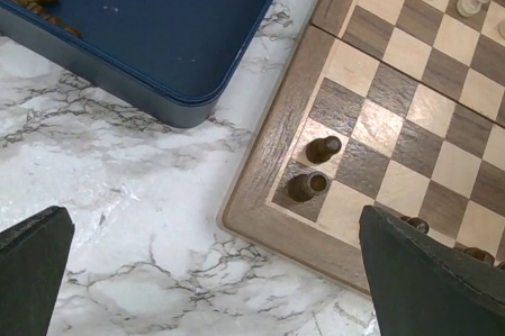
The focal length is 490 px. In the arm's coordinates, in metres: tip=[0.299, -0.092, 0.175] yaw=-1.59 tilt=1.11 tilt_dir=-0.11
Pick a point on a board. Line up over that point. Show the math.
Board: pixel (493, 148)
Where the gripper would land: (173, 244)
Gap right in the picture ≈ 0.213 m
Gap up in the picture ≈ 0.064 m
Picture right, in the arm's axes = (cos(yaw), sin(yaw)) = (cos(-1.59), sin(-1.59)) = (-0.019, -1.000)
Picture up, in the arm's axes = (-sin(yaw), cos(yaw)) = (1.000, -0.019)
Move = gap right * picture right + gap up * picture up = 0.213 * (-0.019, -1.000) + 0.064 * (1.000, -0.019) = (0.060, -0.214) m
Target = tip + move = (0.299, -0.092) + (0.060, -0.214) = (0.359, -0.306) m
Distance to move = sqrt(0.060^2 + (-0.214)^2) = 0.222 m
Already lined up (within 0.02 m)? 0.222 >= 0.02, so no
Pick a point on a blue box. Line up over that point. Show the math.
Blue box: pixel (168, 20)
Where the gripper would land: (173, 244)
Gap right in the picture ≈ -0.009 m
Gap up in the picture ≈ 0.147 m
Picture right, in the arm's axes = (cos(yaw), sin(yaw)) = (cos(-1.59), sin(-1.59)) = (-0.019, -1.000)
Picture up, in the arm's axes = (-sin(yaw), cos(yaw)) = (1.000, -0.019)
Move = gap right * picture right + gap up * picture up = -0.009 * (-0.019, -1.000) + 0.147 * (1.000, -0.019) = (0.147, 0.006) m
Target = tip + move = (0.299, -0.092) + (0.147, 0.006) = (0.446, -0.086) m
Distance to move = sqrt(0.147^2 + 0.006^2) = 0.147 m
Already lined up (within 0.02 m)? 0.147 >= 0.02, so no
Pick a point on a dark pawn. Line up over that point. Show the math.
Dark pawn: pixel (323, 148)
Where the gripper would land: (173, 244)
Gap right in the picture ≈ 0.081 m
Gap up in the picture ≈ 0.053 m
Picture right, in the arm's axes = (cos(yaw), sin(yaw)) = (cos(-1.59), sin(-1.59)) = (-0.019, -1.000)
Picture up, in the arm's axes = (-sin(yaw), cos(yaw)) = (1.000, -0.019)
Move = gap right * picture right + gap up * picture up = 0.081 * (-0.019, -1.000) + 0.053 * (1.000, -0.019) = (0.051, -0.082) m
Target = tip + move = (0.299, -0.092) + (0.051, -0.082) = (0.350, -0.174) m
Distance to move = sqrt(0.051^2 + (-0.082)^2) = 0.097 m
Already lined up (within 0.02 m)? 0.097 >= 0.02, so no
